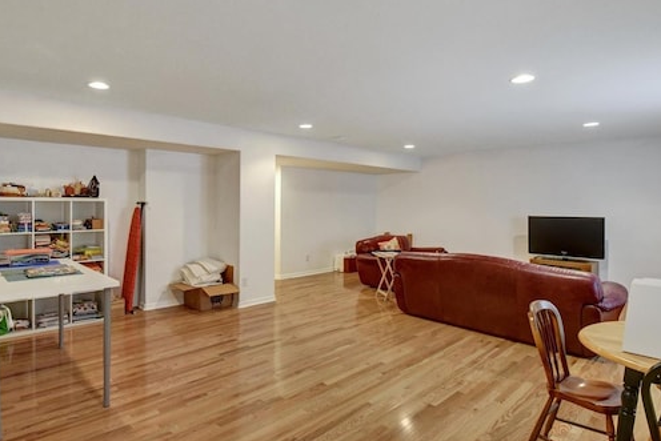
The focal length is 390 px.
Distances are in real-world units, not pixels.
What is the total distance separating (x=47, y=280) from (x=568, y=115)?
5072 millimetres

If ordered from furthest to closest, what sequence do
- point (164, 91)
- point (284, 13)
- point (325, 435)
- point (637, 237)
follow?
point (637, 237), point (164, 91), point (325, 435), point (284, 13)

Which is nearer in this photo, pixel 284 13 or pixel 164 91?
pixel 284 13

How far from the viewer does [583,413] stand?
2.75m

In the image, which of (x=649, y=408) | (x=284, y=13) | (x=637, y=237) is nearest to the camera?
(x=649, y=408)

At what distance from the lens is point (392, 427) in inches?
98.0

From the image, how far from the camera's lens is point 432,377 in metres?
3.21

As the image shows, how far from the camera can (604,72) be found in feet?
9.86

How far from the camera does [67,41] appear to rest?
7.10ft

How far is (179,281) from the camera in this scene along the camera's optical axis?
5024mm

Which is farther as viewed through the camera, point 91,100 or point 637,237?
point 637,237

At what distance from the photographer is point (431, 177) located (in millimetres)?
7950

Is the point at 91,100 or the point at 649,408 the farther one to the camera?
the point at 91,100

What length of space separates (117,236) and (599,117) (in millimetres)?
5777

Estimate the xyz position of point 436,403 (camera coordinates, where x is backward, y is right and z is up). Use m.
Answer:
(-2.82, 0.71, -1.25)

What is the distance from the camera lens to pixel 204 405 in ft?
8.52

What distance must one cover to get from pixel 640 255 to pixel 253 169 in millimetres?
5625

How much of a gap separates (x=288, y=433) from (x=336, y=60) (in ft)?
7.80

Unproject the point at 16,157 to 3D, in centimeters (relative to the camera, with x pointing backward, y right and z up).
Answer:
(-387, -339, 67)

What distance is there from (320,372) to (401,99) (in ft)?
8.15

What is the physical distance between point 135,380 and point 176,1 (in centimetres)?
265

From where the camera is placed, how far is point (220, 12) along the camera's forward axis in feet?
6.28

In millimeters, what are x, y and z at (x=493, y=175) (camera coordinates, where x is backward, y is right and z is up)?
(-7239, 2877, 823)
